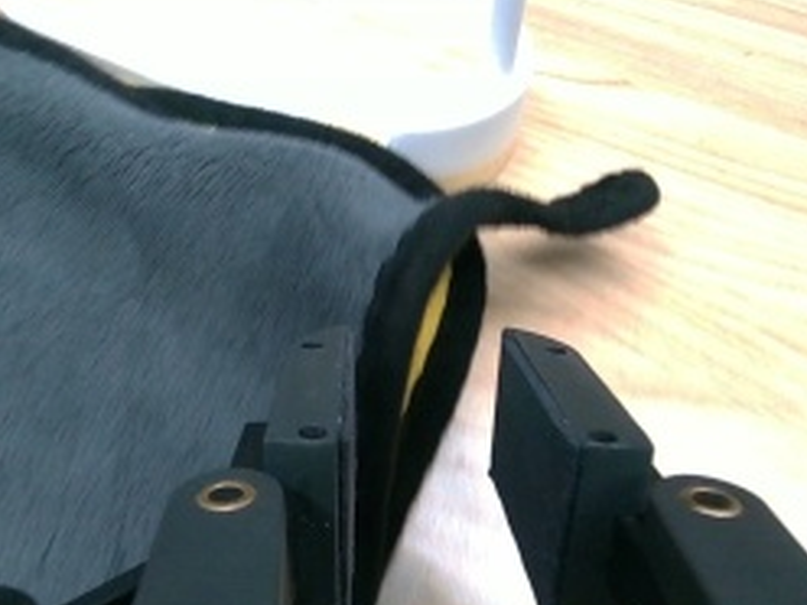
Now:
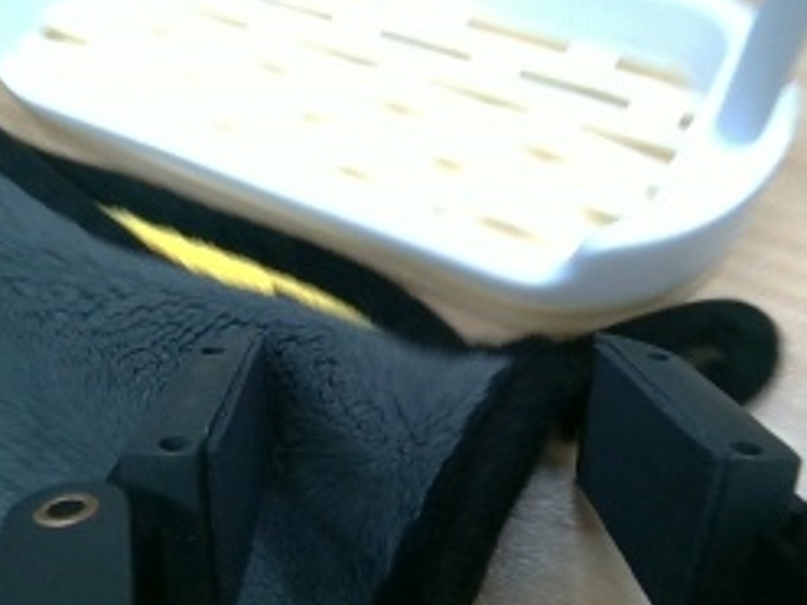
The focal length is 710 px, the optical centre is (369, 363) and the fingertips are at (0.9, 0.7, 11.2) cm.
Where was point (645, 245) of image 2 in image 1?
[452, 131]
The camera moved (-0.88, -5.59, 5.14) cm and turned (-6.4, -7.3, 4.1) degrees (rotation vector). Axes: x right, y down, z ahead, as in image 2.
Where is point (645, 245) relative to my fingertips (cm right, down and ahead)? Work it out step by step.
Same point in image 1: (452, 131)
Lens distortion: small
With the camera's turn undone = (452, 131) rotated by (6.4, 7.3, -4.1) degrees = (530, 24)
Parallax in y = 24 − 245 = -221 px
Pixels from centre = 24 − 363 = -339 px
Depth = (focal length × move down − pixels from centre × move ahead) ÷ parallax = (710 × (-5.59) − (-339) × 5.14) ÷ (-221) = (-3968.9 − (-1742.46)) ÷ (-221) = -2226.44 ÷ (-221) = 10.1 cm
Right of the camera = (x − centre x) × depth ÷ focal length = (645 − 369) × 10.1 ÷ 710 = 3.9 cm
Down from the camera = (y − centre y) × depth ÷ focal length = (245 − 363) × 10.1 ÷ 710 = -1.7 cm
Offset = (right, down, depth) − fingertips = (3.9, -1.7, 10.1) − (0.9, 0.7, 11.2) = (3.0, -2.4, -1.1) cm
Between the fingers? no
